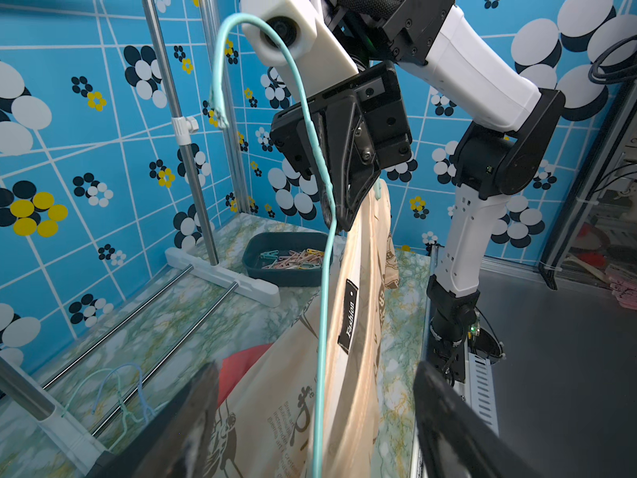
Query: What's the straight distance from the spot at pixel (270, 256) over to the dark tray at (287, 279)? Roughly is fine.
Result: 14 cm.
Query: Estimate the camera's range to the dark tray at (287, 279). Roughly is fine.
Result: 71 cm.
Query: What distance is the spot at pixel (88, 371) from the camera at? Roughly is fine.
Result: 55 cm.
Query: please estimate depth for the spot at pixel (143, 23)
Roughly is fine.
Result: 61 cm.
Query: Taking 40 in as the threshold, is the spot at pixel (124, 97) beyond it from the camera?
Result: Nope.
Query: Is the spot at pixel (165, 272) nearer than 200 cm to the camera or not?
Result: Yep.
